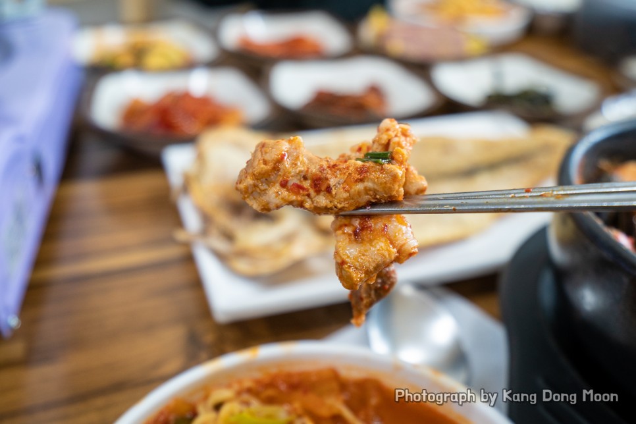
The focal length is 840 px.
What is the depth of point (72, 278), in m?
0.422
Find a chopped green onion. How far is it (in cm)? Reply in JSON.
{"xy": [376, 157], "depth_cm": 28.5}
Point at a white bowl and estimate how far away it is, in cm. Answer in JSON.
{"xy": [164, 83], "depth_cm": 63.8}
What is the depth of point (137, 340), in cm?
39.0
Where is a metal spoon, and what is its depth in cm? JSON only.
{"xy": [417, 332], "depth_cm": 38.5}
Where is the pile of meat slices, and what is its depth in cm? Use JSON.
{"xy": [345, 193], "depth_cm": 28.1}
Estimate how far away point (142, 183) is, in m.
0.507
